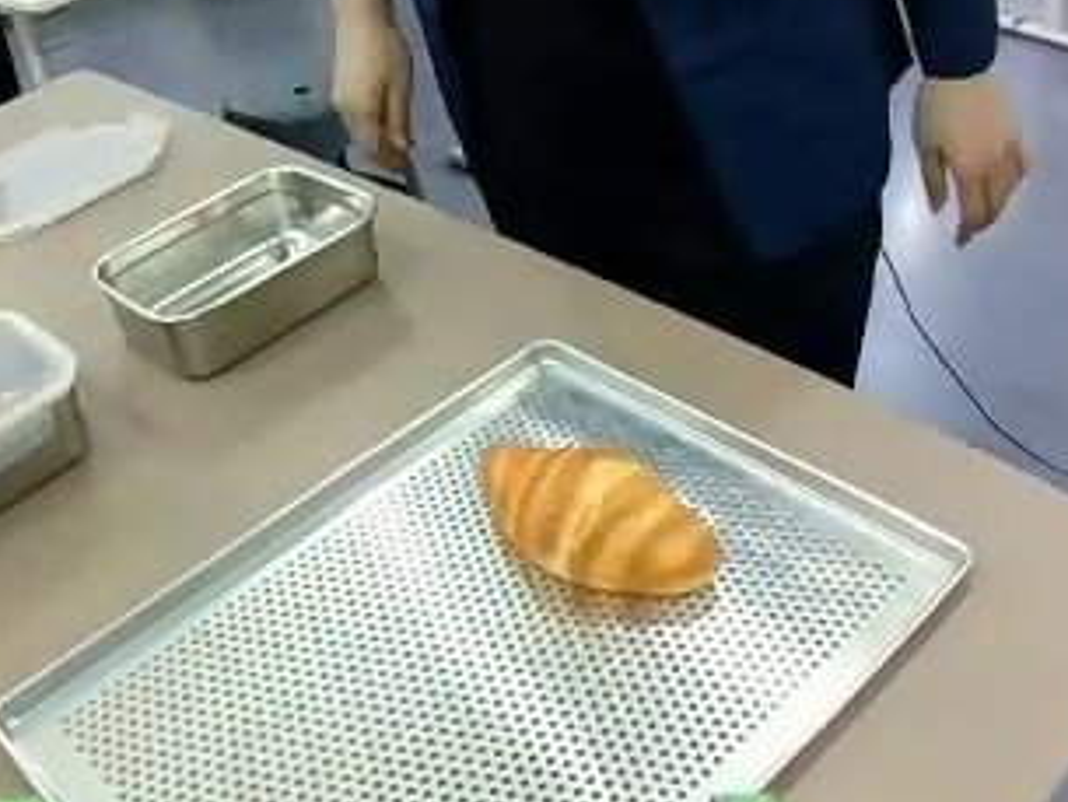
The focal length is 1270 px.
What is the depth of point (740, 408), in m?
0.719
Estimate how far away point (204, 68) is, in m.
2.569
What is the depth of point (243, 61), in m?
2.616
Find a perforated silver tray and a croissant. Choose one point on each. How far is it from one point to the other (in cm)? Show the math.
Perforated silver tray: pixel (383, 772), depth ≈ 57.0 cm
Croissant: pixel (583, 516), depth ≈ 61.3 cm
Offset in the image plane ≈ 15.1 cm
Depth offset = 61.3 - 57.0 = 4.3 cm
Distance = √(offset in the image plane² + depth offset²) = √(15.1² + 4.3²) = 15.7 cm
